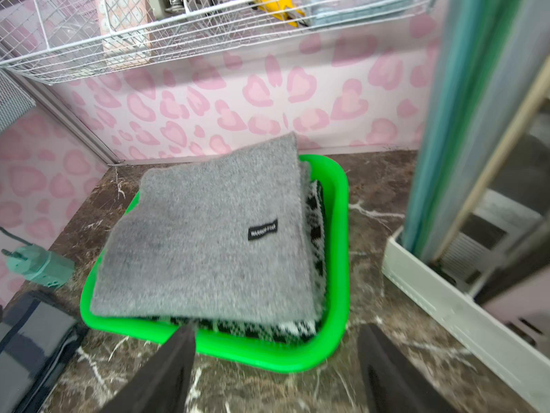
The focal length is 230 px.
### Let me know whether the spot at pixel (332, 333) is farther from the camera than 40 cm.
No

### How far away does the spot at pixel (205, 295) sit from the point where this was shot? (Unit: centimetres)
Its depth is about 27.6 cm.

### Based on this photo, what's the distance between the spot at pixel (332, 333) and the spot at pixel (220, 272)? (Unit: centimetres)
Looks like 14.3 cm.

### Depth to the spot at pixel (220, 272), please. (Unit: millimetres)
It's roughly 287 mm from the lens.

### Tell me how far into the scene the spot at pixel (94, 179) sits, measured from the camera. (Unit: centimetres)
I'd estimate 71.6 cm.

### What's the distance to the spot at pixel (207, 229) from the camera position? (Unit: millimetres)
Roughly 325 mm from the viewpoint.

